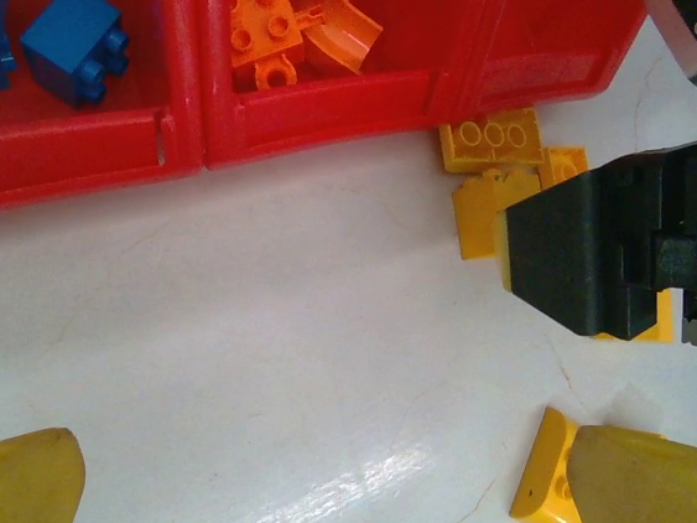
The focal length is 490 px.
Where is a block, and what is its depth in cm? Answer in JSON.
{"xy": [74, 43], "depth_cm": 16.9}
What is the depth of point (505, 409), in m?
0.265
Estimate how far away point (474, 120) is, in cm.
25.7
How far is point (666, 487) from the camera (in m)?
0.069
